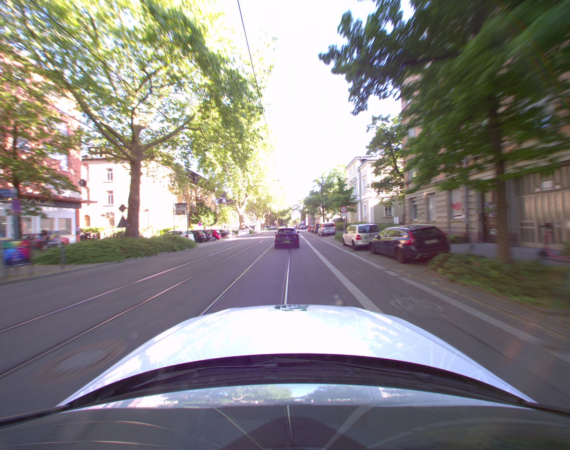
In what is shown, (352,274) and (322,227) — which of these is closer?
(352,274)

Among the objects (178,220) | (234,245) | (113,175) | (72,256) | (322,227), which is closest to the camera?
(72,256)

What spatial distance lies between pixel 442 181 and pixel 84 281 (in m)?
11.5

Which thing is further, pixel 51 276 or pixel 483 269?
pixel 51 276

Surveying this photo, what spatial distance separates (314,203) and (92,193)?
35331mm

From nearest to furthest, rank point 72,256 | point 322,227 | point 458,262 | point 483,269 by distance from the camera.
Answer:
point 483,269
point 458,262
point 72,256
point 322,227

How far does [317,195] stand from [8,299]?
108 ft

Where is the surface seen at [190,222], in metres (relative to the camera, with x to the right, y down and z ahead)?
(-21.84, -0.21, 47.10)

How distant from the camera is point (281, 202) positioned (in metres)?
75.5

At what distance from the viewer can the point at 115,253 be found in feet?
35.5

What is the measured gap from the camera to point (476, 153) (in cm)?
510

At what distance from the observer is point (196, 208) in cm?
4636

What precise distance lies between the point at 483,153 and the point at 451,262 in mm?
3115

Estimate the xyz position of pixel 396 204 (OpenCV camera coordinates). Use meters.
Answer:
(14.71, -2.64, 29.18)

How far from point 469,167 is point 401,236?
3.46 metres

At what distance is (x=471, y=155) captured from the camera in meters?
5.15

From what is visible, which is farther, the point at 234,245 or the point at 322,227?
the point at 322,227

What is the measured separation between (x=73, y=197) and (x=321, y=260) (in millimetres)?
25836

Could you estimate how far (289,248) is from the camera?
47.3 feet

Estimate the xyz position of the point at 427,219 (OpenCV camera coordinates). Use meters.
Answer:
(11.02, -0.37, 16.99)

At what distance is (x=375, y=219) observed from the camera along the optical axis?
29214mm

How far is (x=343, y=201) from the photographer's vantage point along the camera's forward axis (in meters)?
20.3

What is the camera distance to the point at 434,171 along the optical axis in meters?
7.94
